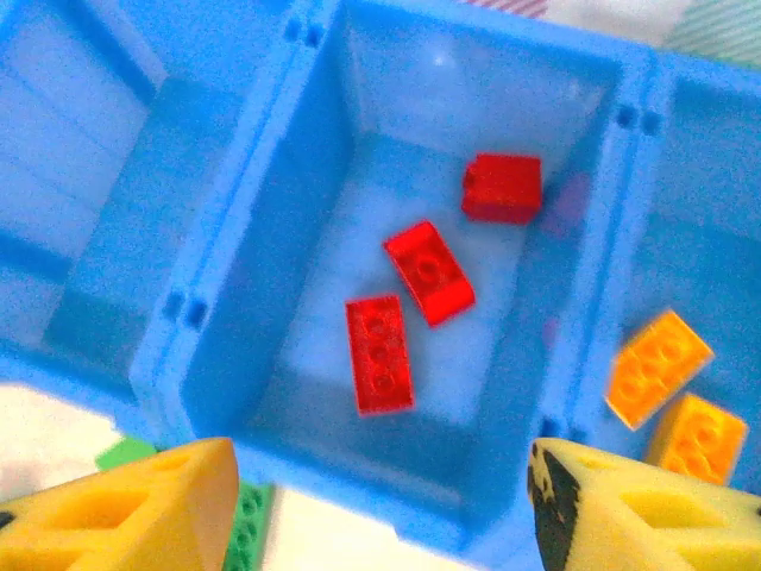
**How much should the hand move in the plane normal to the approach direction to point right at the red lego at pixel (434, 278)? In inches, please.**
1.3 in to the right, then 1.7 in down.

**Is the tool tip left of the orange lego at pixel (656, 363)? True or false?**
True.

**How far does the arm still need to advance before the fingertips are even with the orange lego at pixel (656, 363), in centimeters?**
14.3 cm.

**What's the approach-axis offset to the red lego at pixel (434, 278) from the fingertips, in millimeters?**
178 mm.

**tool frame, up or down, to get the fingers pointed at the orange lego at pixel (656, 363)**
Down.

